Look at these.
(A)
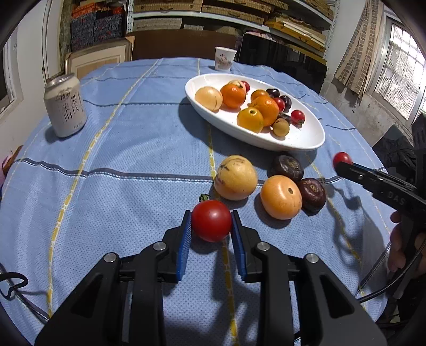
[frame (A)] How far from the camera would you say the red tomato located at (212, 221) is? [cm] 10.6cm
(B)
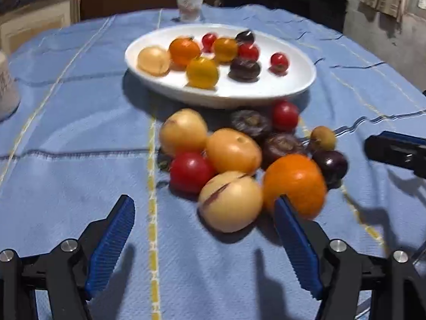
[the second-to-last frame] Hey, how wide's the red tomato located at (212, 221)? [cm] 2.8cm
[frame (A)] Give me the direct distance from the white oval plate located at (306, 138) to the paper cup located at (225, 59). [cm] 38.8cm
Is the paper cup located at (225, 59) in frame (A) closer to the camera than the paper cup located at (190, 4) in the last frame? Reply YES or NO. YES
